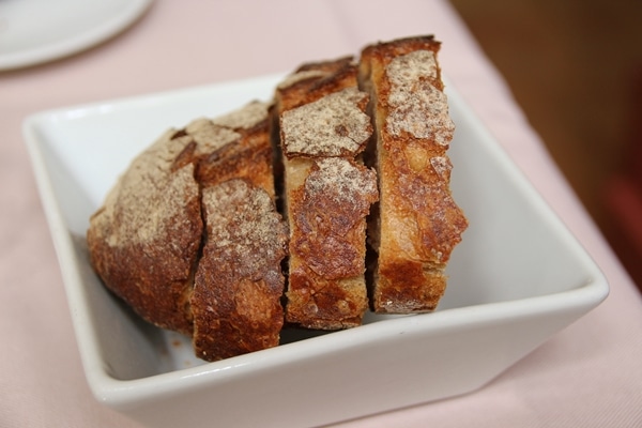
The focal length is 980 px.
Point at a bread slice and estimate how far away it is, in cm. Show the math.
Pixel: (411, 176)
Endpoints: (404, 39), (415, 310)
Apparent size = sqrt((415 - 404)^2 + (310 - 39)^2) = 271 px
Physical size: about 9.1 cm
Distance = focal length * physical size / apparent size = 980 * 9.1 / 271 = 32.9 cm
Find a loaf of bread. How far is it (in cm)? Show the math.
Pixel: (292, 207)
Endpoints: (112, 290), (453, 130)
Apparent size = sqrt((453 - 112)^2 + (290 - 130)^2) = 377 px
Physical size: about 13.0 cm
Distance = focal length * physical size / apparent size = 980 * 13.0 / 377 = 33.8 cm
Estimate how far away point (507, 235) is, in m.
0.38
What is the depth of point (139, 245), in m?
0.35
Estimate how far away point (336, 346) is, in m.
0.31
